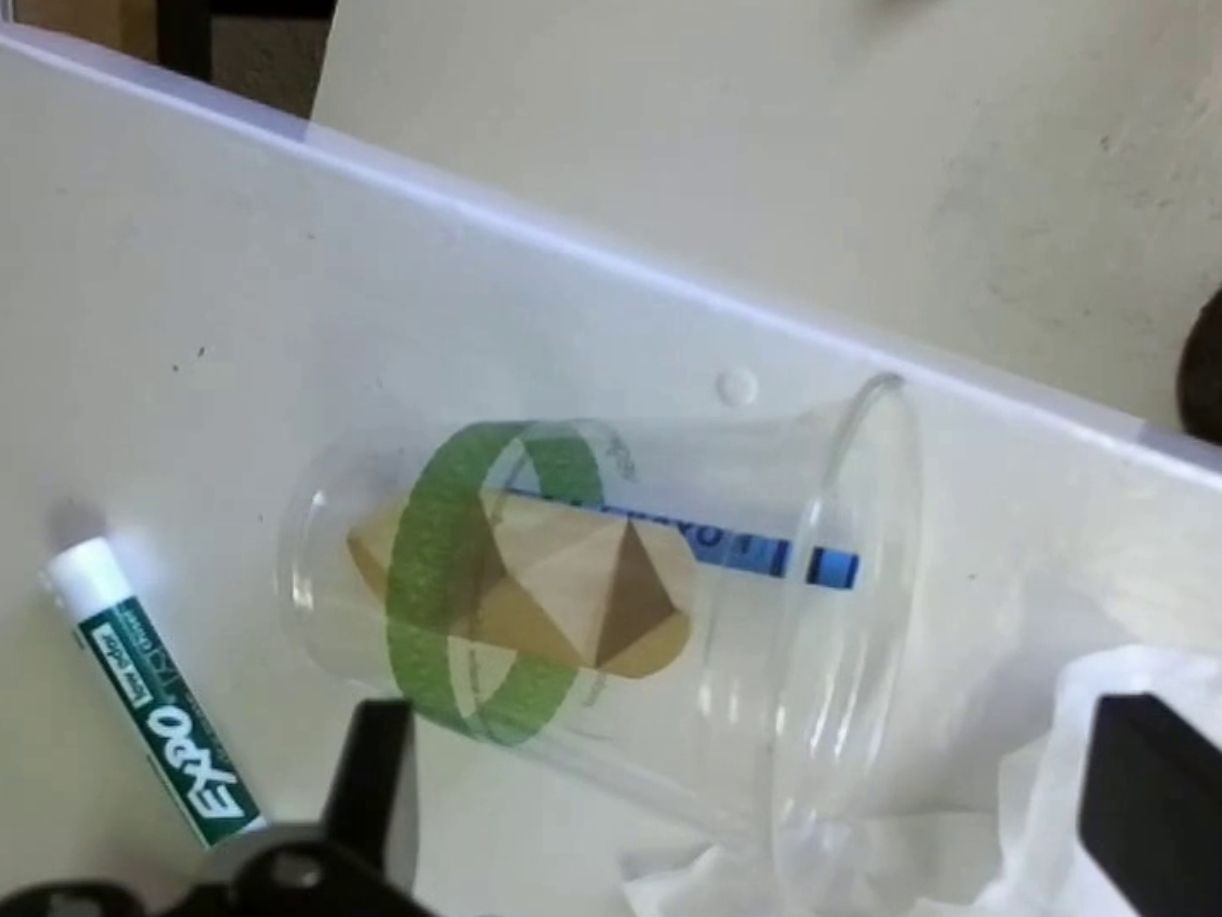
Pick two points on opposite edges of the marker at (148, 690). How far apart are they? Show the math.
Real size ~ 8.1 cm
Edge pixels: (68, 549), (231, 835)
Size in the image = sqrt((231 - 68)**2 + (835 - 549)**2) = 329 px
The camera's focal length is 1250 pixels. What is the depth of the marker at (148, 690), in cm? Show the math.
Depth = focal length * real size / size in the image = 1250 * 8.1 / 329 = 30.8 cm
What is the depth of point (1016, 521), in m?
0.249
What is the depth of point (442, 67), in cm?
47.8
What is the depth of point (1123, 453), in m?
0.240
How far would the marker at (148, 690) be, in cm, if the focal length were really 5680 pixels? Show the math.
Depth = focal length * real size / size in the image = 5680 * 8.1 / 329 = 139.8 cm
